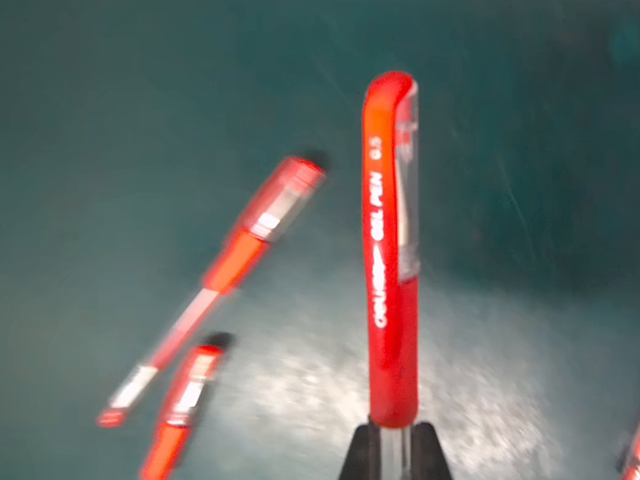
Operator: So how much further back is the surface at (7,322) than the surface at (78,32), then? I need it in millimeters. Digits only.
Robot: 33
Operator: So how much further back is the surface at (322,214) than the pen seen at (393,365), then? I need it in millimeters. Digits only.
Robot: 88
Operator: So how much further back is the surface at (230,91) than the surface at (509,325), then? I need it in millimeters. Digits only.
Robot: 33
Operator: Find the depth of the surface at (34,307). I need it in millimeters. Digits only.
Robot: 237
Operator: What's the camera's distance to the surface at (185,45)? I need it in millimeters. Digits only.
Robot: 192
